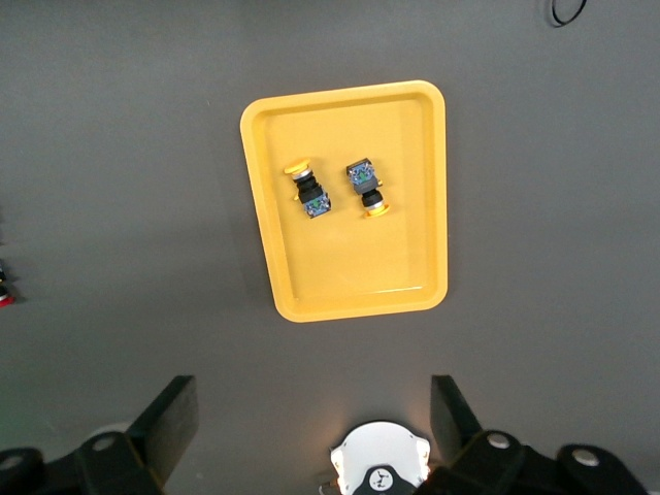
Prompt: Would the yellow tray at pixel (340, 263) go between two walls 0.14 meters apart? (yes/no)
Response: No

